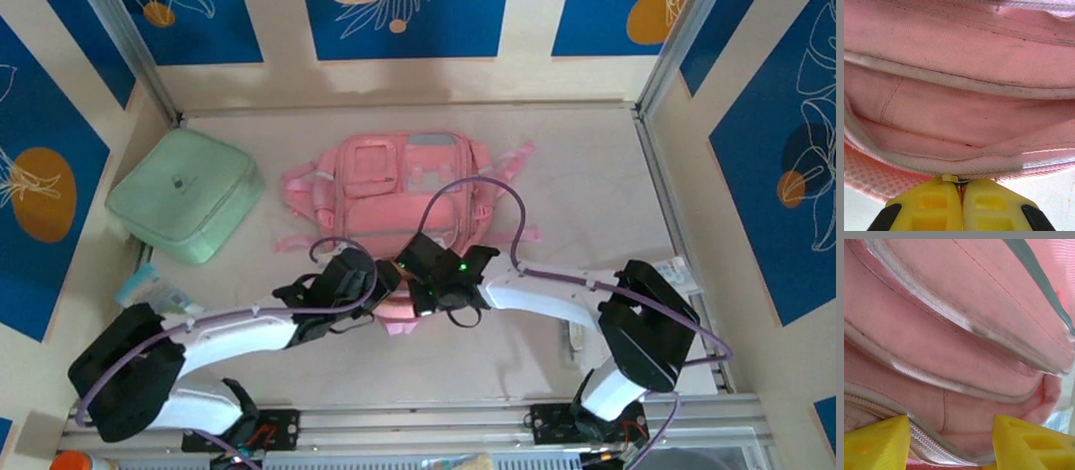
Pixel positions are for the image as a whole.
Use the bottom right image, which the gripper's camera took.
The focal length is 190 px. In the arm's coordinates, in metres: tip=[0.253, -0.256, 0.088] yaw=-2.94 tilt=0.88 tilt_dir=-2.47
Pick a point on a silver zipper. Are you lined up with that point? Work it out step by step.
Silver zipper: at (925, 443)
Spot straight below the gripper: (933, 416)
Gap right in the picture ~ -0.011 m
Gap up in the picture ~ -0.009 m
Picture right, in the arm's axes = (cos(yaw), sin(yaw)) = (cos(-2.94), sin(-2.94)) = (-0.980, -0.200)
Picture up, in the arm's axes = (-sin(yaw), cos(yaw)) = (0.200, -0.980)
Move = gap right * picture right + gap up * picture up = -0.011 * (-0.980, -0.200) + (-0.009) * (0.200, -0.980) = (0.009, 0.011) m
Goal = tip + move = (0.253, -0.256) + (0.009, 0.011) = (0.262, -0.245) m
Distance to move = sqrt(0.009**2 + 0.011**2) = 0.014 m
Lined up (within 0.02 m)? 0.014 < 0.02, so yes
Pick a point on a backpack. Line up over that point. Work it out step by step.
Backpack: at (951, 335)
Spot straight below the gripper: (933, 416)
Gap right in the picture ~ 0.016 m
Gap up in the picture ~ 0.043 m
Picture right, in the arm's axes = (cos(yaw), sin(yaw)) = (cos(-2.94), sin(-2.94)) = (-0.980, -0.200)
Picture up, in the arm's axes = (-sin(yaw), cos(yaw)) = (0.200, -0.980)
Move = gap right * picture right + gap up * picture up = 0.016 * (-0.980, -0.200) + 0.043 * (0.200, -0.980) = (-0.007, -0.045) m
Goal = tip + move = (0.253, -0.256) + (-0.007, -0.045) = (0.246, -0.301) m
Distance to move = sqrt((-0.007)**2 + (-0.045)**2) = 0.046 m
Lined up already (within 0.02 m)? 0.046 >= 0.02, so no
